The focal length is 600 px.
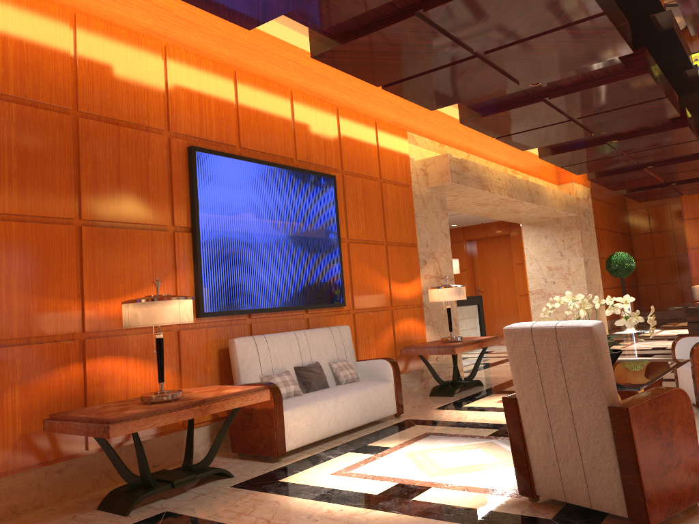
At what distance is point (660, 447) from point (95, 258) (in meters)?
3.70

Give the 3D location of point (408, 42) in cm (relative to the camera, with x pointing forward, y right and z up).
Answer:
(508, 50, 164)

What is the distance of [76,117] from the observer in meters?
4.40

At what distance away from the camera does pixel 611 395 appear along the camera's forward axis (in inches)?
110

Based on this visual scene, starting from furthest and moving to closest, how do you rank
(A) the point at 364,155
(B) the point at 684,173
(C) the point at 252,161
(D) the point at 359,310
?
(B) the point at 684,173, (A) the point at 364,155, (D) the point at 359,310, (C) the point at 252,161

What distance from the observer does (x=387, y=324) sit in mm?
7275

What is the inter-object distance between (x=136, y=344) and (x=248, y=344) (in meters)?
0.93

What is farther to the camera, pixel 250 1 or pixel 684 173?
pixel 684 173

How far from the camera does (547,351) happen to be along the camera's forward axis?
118 inches

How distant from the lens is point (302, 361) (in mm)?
5515

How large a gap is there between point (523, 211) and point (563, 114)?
181 inches

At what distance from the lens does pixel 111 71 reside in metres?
4.66

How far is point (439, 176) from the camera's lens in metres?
8.60

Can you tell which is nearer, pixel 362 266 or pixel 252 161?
pixel 252 161

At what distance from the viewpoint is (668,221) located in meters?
18.5

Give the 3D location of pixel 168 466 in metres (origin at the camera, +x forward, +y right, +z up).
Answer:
(4.65, -1.39, -1.76)

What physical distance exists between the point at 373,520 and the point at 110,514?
1.64 metres

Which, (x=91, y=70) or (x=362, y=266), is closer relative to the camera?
(x=91, y=70)

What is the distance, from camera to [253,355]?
5077 mm

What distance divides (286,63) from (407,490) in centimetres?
450

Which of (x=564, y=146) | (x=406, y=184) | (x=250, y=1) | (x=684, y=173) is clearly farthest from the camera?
(x=684, y=173)

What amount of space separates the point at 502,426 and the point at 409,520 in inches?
89.9

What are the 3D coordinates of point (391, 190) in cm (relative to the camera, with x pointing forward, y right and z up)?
(776, 54, 60)
